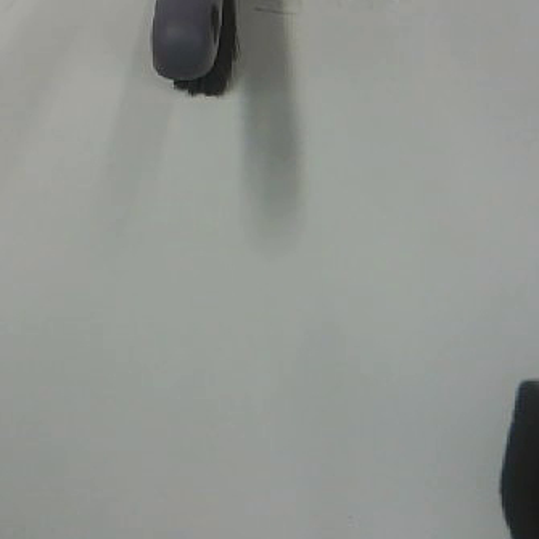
The brush handle located at <189, 8> — depth? In m, please. Just the number.
Answer: 0.34
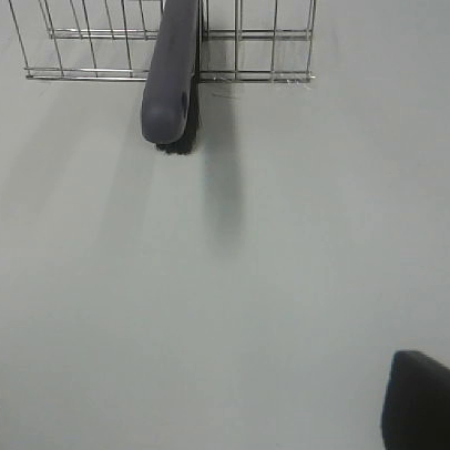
The brush handle located at <166, 94> — depth? In m, please. Just the number.
Answer: 0.34
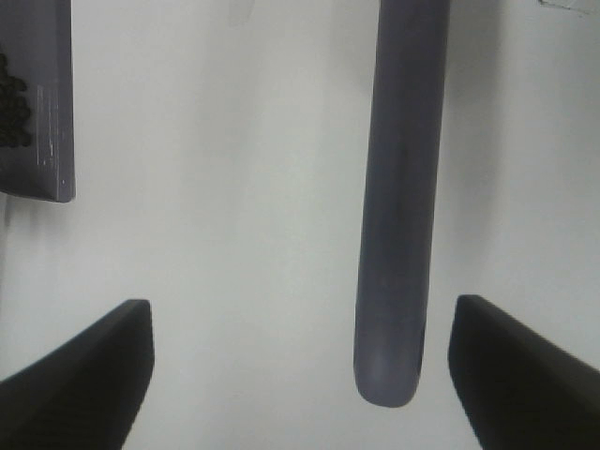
The brush handle located at <411, 39> — depth? In m, please. Just the number.
Answer: 0.17
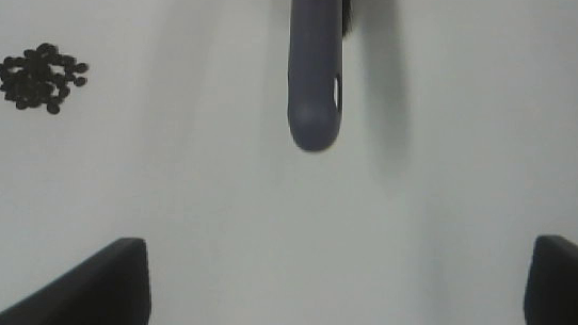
The brush handle located at <314, 74> — depth? In m, please. Just the number.
Answer: 0.27
